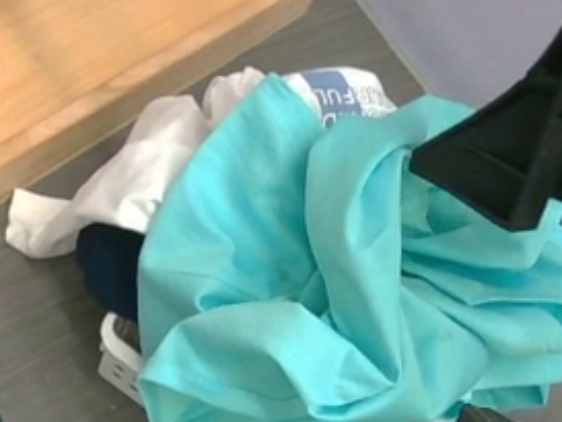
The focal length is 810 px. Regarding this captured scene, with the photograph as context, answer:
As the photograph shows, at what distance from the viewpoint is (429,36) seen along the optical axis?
0.92 meters

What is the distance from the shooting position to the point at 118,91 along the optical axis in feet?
2.14

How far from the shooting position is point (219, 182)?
478 mm

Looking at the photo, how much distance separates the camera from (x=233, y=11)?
748mm

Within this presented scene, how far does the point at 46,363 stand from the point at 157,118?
19.0cm

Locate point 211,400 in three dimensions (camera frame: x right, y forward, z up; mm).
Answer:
(-38, 429, -103)

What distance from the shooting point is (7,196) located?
2.021 feet

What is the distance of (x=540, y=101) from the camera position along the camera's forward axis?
0.36m

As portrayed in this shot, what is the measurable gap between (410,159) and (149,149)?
17.5cm

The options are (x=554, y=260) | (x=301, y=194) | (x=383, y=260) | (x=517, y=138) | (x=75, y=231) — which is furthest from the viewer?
(x=75, y=231)

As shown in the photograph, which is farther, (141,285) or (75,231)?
(75,231)

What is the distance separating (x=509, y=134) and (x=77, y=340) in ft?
1.15

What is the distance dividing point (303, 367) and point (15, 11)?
47.7cm

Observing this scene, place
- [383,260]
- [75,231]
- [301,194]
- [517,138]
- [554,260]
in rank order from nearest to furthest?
[517,138]
[383,260]
[301,194]
[554,260]
[75,231]

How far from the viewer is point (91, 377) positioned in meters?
0.57

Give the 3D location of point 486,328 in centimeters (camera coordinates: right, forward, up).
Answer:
(11.3, 44.7, -6.5)

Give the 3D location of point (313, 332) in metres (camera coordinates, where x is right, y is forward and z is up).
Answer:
(0.016, 0.393, -0.060)

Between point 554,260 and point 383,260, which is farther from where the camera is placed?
point 554,260

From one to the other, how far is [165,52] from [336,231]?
34.1 centimetres

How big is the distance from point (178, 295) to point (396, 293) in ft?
0.42

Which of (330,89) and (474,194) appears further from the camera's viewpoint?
(330,89)

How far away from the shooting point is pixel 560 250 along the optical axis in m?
0.51

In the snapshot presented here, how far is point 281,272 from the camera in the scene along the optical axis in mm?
468
